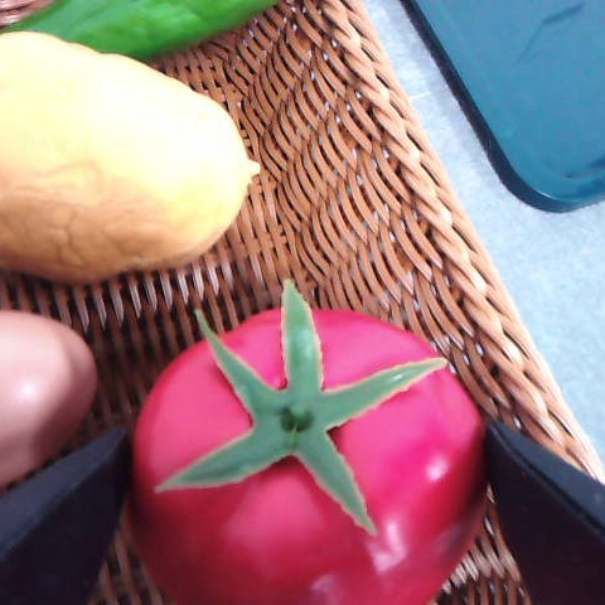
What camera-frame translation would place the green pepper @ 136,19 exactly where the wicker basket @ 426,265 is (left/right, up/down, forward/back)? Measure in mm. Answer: 86 millimeters right, 77 millimeters down, 17 millimeters back.
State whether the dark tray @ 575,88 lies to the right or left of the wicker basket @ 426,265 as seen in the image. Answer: Right.
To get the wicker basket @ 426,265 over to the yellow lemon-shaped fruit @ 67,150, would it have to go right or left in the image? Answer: Left.
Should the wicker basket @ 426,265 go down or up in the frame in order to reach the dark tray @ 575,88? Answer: Up.
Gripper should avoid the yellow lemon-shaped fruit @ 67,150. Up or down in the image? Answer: Down.
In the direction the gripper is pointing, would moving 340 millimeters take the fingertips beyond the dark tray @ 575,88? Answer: Yes.
